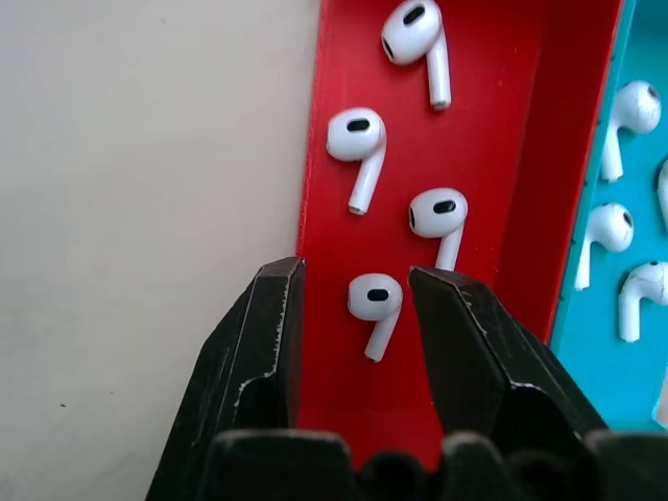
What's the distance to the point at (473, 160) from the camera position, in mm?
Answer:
126mm
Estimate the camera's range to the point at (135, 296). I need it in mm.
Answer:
123mm
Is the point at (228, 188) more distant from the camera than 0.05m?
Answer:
yes
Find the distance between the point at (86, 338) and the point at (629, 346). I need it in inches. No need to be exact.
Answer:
7in
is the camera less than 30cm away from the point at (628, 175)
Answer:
yes
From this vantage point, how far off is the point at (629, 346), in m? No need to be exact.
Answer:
0.15m
